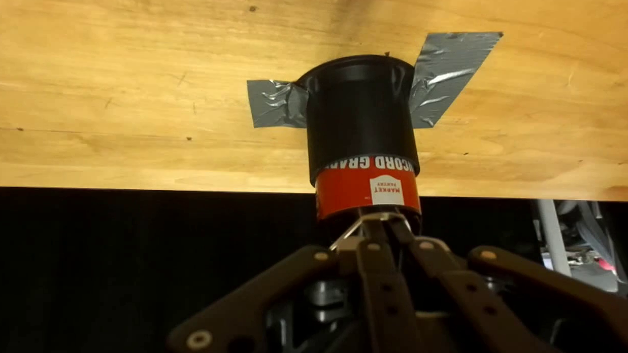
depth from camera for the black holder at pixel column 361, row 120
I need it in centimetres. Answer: 24.4 cm.
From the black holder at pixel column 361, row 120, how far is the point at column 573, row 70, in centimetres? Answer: 17.6 cm
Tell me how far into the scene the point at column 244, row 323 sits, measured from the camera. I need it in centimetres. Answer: Close to 9.0 cm.
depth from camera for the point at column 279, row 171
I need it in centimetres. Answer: That's 43.0 cm.
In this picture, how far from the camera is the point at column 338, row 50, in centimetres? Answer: 24.6 cm.
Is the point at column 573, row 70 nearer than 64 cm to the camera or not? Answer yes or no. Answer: yes
